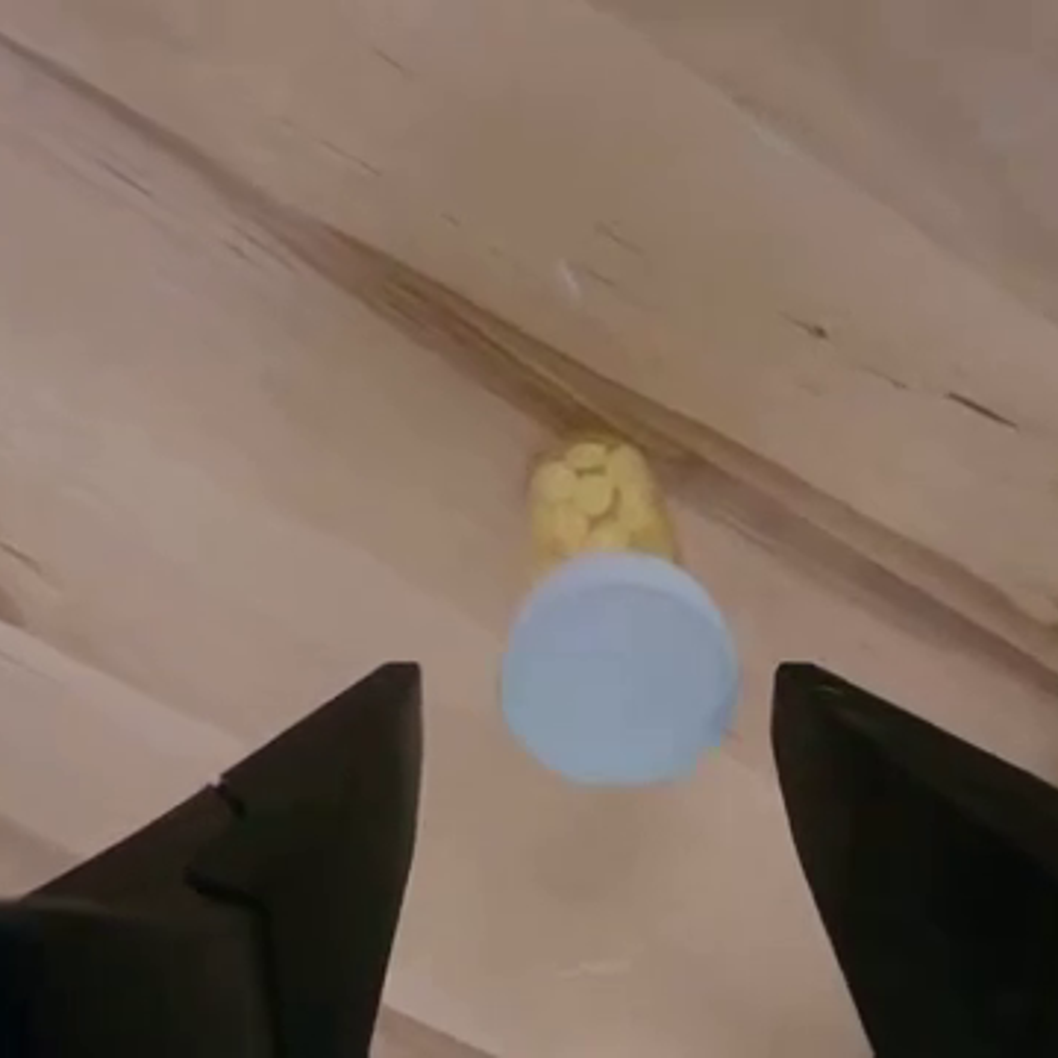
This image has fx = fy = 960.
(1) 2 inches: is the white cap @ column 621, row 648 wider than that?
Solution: No
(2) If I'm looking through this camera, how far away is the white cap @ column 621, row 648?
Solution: Approx. 10.0 centimetres
